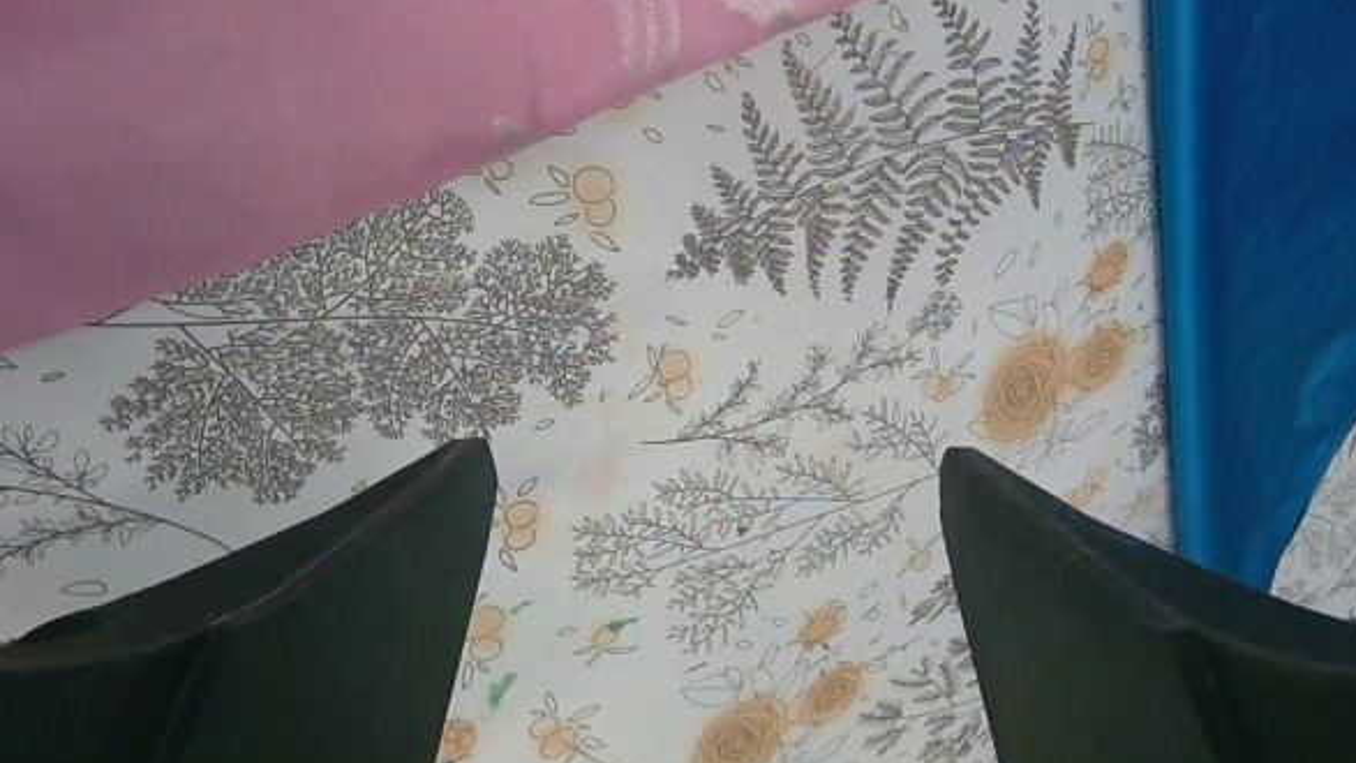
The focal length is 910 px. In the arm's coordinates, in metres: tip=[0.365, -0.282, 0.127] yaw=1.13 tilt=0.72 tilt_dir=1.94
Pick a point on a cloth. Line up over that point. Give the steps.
Cloth: at (294, 5)
Spot straight below the gripper: (507, 295)
Offset right in the picture ≈ -0.042 m
Offset up in the picture ≈ 0.071 m
Picture right, in the arm's axes = (cos(yaw), sin(yaw)) = (cos(1.13), sin(1.13)) = (0.427, 0.904)
Picture up, in the arm's axes = (-sin(yaw), cos(yaw)) = (-0.904, 0.427)
Move = offset right × picture right + offset up × picture up = -0.042 × (0.427, 0.904) + 0.071 × (-0.904, 0.427) = (-0.082, -0.008) m
Target = tip + move = (0.365, -0.282) + (-0.082, -0.008) = (0.283, -0.290) m
Length of the move = √((-0.082)² + (-0.008)²) = 0.082 m
Already lined up (within 0.02 m)? 0.082 ≥ 0.02, so no
